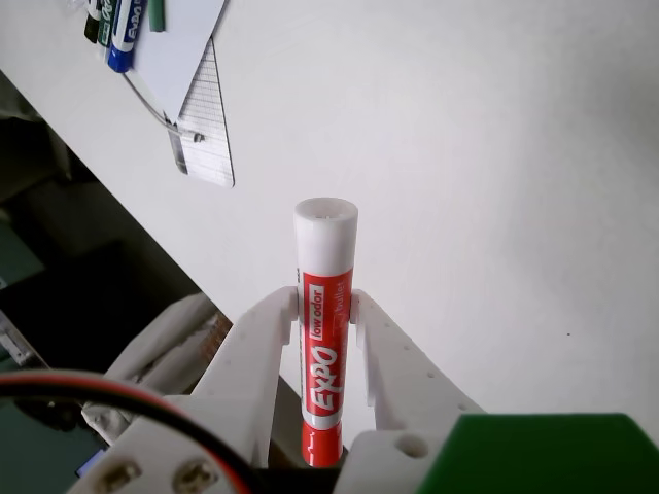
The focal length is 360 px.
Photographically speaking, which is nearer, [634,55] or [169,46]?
[634,55]

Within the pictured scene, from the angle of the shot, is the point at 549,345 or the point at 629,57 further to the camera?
the point at 549,345

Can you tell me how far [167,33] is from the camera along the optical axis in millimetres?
264

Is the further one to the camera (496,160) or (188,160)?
(188,160)

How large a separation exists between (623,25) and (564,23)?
0.073ft

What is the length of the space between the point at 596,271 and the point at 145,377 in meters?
0.89

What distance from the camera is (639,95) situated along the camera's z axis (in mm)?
149

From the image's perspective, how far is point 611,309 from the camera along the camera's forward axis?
0.650ft

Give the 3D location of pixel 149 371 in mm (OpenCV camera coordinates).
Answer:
(-412, 276, 832)

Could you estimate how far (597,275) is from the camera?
193mm

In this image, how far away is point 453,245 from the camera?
0.23 m

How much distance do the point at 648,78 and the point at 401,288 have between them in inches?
7.04

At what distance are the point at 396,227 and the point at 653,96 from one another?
142 millimetres

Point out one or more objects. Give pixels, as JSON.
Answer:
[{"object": "marker", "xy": [324, 349]}]

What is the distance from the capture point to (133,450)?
0.07 meters

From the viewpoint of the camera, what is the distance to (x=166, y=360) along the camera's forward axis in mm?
849

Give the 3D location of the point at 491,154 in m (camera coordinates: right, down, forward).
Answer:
(0.087, -0.052, 0.191)

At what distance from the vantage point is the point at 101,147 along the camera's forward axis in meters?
0.39
